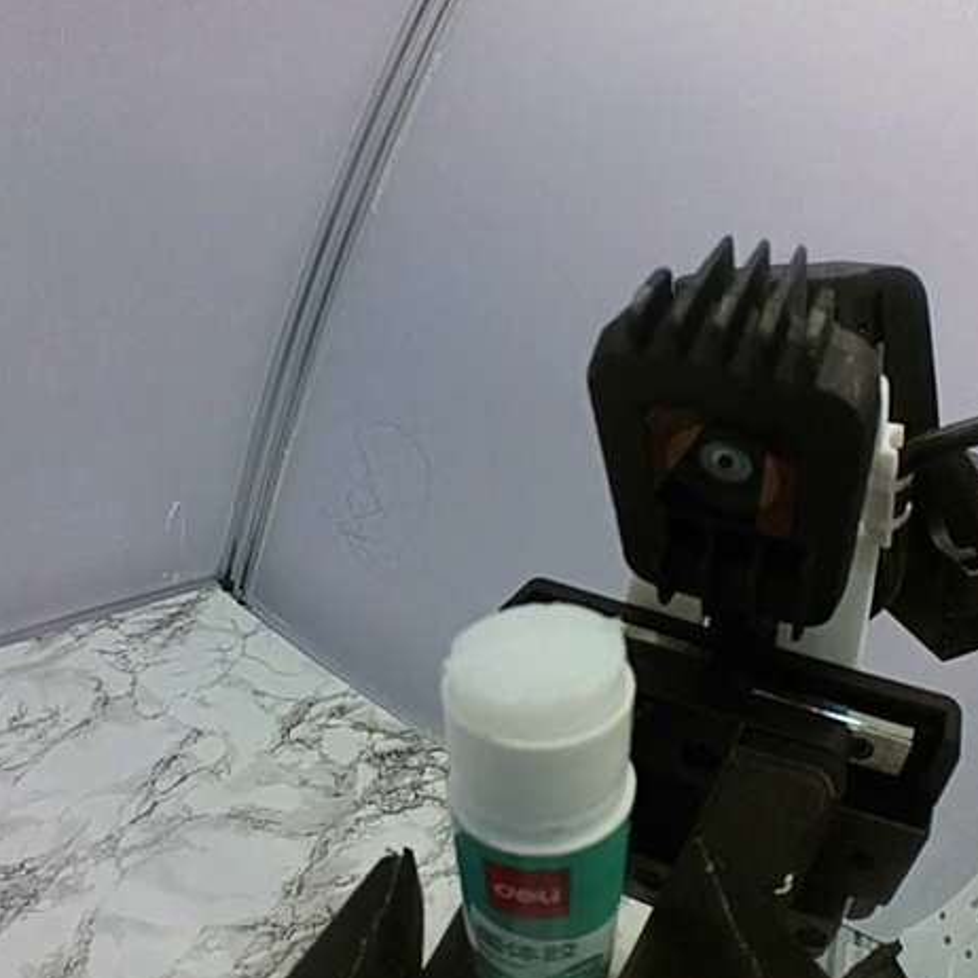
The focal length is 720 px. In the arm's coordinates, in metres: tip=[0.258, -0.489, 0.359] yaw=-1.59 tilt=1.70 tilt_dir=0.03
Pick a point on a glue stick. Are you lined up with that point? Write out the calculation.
Glue stick: pixel (538, 682)
Spot straight below the gripper: (555, 889)
Gap right in the image: about -0.019 m
Gap up in the image: about -0.020 m, after correcting for the viewing angle (in raw pixels, the point is above the landing spot)
Image right, in the arm's axes = (cos(yaw), sin(yaw)) = (cos(-1.59), sin(-1.59)) = (-0.019, -1.000)
Image up, in the arm's axes = (-sin(yaw), cos(yaw)) = (1.000, -0.019)
Move = gap right * image right + gap up * image up = -0.019 * (-0.019, -1.000) + (-0.020) * (1.000, -0.019) = (-0.020, 0.019) m
New position = tip + move = (0.258, -0.489) + (-0.020, 0.019) = (0.238, -0.470) m
Length of the move = sqrt((-0.020)^2 + 0.019^2) = 0.028 m
Lined up (within 0.02 m)? 0.028 >= 0.02, so no
